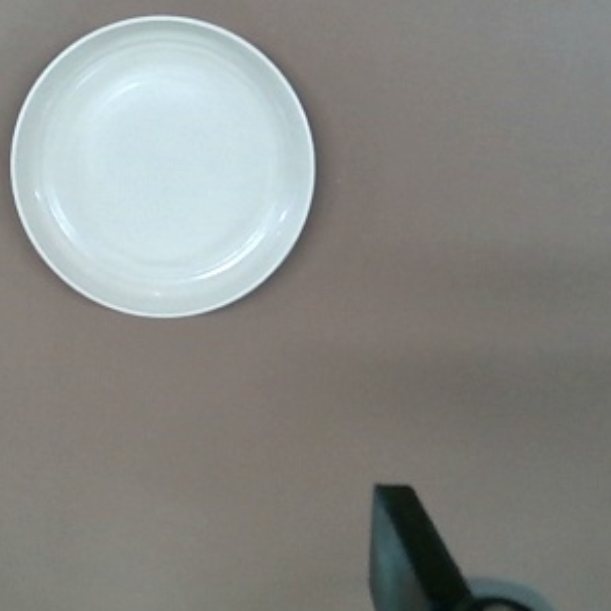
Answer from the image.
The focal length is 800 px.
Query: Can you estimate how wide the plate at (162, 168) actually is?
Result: roughly 0.199 m
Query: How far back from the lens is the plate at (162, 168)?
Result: roughly 0.542 m
